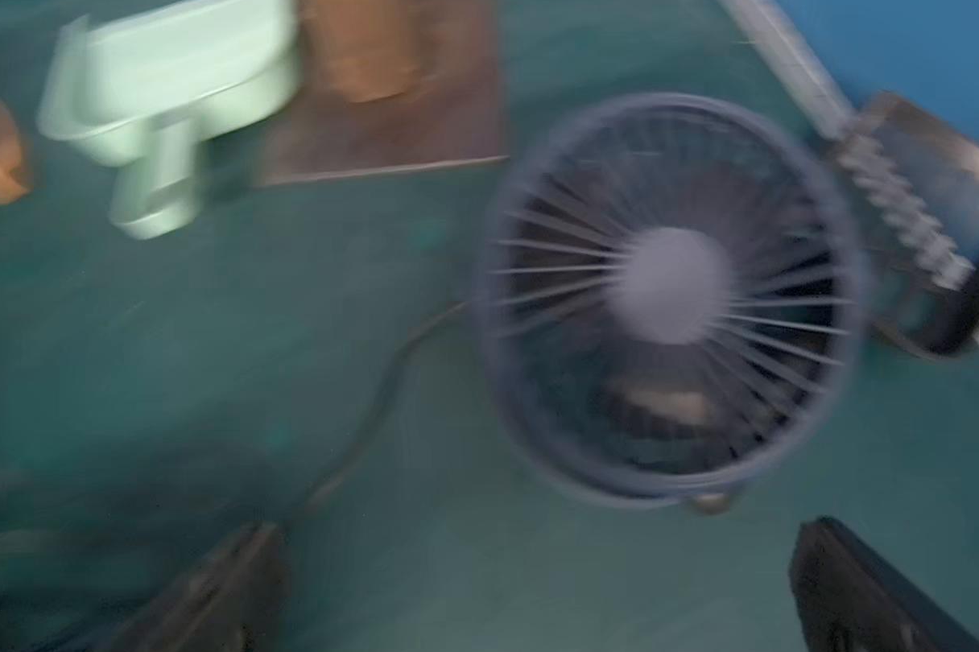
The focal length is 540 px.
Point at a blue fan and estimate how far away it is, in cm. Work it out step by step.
Pixel: (671, 286)
Edge pixels: (475, 289), (865, 313)
Span in pixels = √((865 - 475)² + (313 - 289)²) = 391 px
Real span ≈ 13.7 cm
Depth = focal length · real span / span in pixels = 540 · 13.7 / 391 = 18.9 cm
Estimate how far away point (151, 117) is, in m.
0.298
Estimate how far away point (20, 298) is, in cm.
29.6
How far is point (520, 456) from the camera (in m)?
0.258
